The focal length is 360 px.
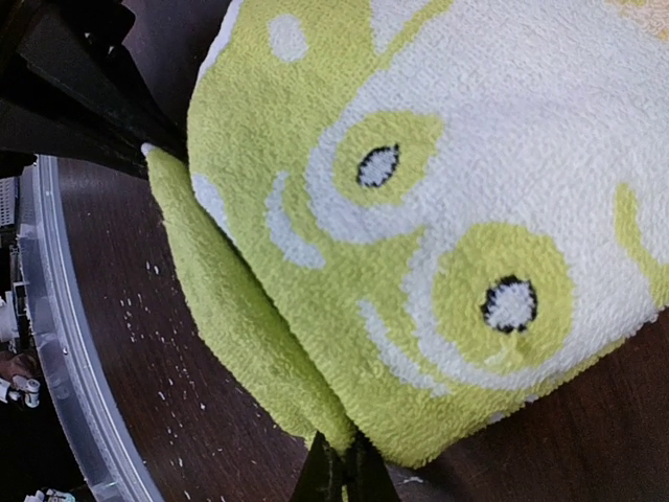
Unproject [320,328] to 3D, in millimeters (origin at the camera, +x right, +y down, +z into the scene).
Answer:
(-4, 18, 78)

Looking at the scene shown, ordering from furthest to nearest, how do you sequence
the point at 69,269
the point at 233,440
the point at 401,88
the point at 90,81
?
the point at 69,269, the point at 233,440, the point at 90,81, the point at 401,88

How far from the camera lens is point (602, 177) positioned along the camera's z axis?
4.6 centimetres

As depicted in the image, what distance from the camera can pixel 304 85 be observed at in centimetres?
8.0

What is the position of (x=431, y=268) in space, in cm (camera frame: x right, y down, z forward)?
(1.7, 0.4, 6.4)

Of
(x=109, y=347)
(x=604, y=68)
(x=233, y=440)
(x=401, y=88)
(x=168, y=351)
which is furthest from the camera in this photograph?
(x=109, y=347)

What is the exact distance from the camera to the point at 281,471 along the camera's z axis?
0.122 metres

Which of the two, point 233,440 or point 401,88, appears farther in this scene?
point 233,440

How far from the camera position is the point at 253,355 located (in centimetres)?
8.6

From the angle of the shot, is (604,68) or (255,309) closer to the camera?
(604,68)

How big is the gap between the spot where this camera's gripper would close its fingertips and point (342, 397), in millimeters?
26

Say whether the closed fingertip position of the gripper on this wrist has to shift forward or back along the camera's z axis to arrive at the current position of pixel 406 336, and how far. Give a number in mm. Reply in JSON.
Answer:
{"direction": "back", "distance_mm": 25}

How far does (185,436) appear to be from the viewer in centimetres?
16.5

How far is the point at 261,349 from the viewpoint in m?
0.085

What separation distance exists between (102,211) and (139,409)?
0.451 feet

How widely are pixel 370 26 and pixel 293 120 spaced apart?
0.097 ft

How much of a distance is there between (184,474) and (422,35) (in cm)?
24.7

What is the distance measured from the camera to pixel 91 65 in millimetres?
86

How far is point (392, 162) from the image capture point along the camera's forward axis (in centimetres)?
6.9

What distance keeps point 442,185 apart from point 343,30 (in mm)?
45

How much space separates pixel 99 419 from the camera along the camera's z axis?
0.285 metres

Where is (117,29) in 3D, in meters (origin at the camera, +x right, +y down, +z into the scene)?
(-0.103, -0.102, 0.120)

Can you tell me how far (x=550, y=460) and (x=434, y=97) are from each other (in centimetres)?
9.0

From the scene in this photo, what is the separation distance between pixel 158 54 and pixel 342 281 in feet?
0.528

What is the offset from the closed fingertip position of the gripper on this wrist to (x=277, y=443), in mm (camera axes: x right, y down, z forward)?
(-26, 20, 29)

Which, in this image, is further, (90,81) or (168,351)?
(168,351)

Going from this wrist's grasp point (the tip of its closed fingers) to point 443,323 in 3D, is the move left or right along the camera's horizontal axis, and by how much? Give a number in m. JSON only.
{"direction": "right", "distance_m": 0.017}
